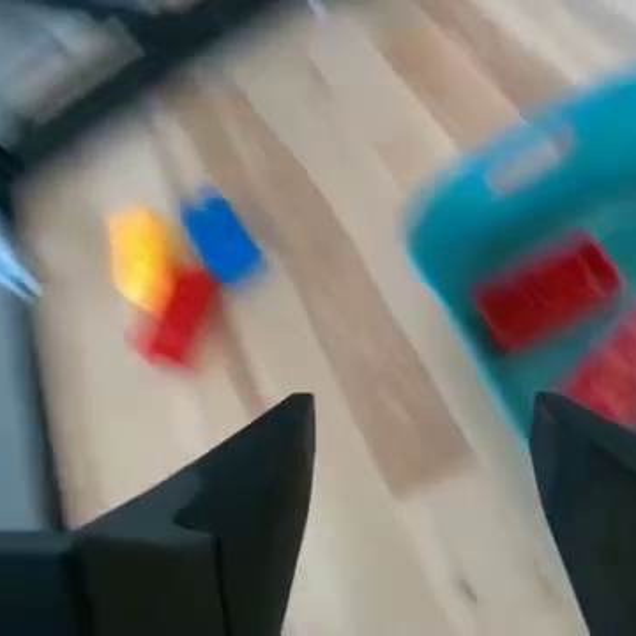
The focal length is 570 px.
Which direction, left or right, must x grow across the image so that the blue block @ (228, 249) gets a larger x than the red block @ (534, 299)?
(1) right
(2) left

2

To stop the blue block @ (228, 249) from being pushed sideways into the red block @ (534, 299), which side of the blue block @ (228, 249) should a stopper go on, left or right, as the camera sees it?
(1) right
(2) left

1

